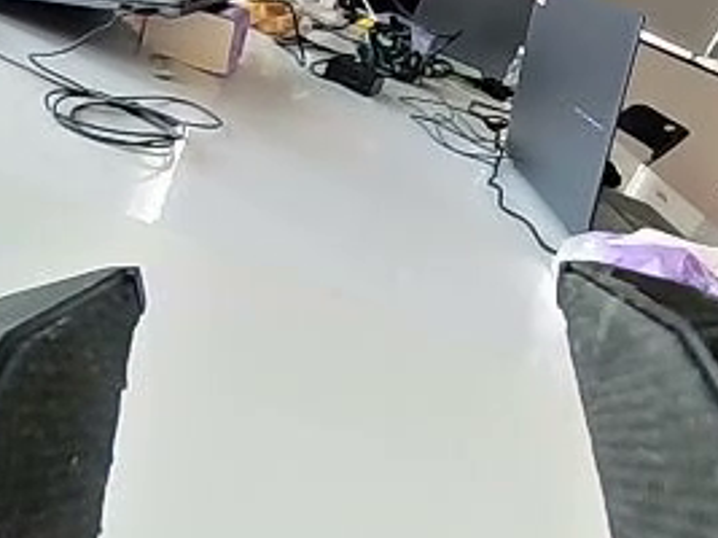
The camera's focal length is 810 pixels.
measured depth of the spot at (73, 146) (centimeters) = 53
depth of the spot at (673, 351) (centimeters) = 8
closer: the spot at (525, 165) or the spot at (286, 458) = spot at (286, 458)
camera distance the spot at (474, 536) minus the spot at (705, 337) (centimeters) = 28
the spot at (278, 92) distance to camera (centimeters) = 90
